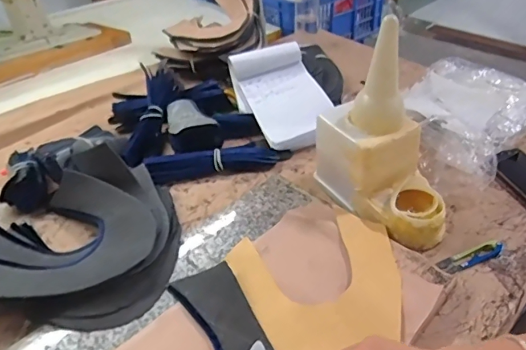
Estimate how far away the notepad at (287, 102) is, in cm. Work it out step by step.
Edges: (253, 50), (309, 146)
Physical span ≈ 19.8 cm
Apparent span = sqrt((309 - 253)^2 + (146 - 50)^2) = 111 px
Focal length ≈ 450 px
Depth = focal length * physical span / apparent span = 450 * 19.8 / 111 = 80.3 cm
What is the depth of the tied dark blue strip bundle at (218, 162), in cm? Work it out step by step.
Edges: (149, 172), (289, 151)
Physical span ≈ 22.4 cm
Apparent span = sqrt((289 - 149)^2 + (172 - 151)^2) = 142 px
Depth = focal length * physical span / apparent span = 450 * 22.4 / 142 = 71.0 cm
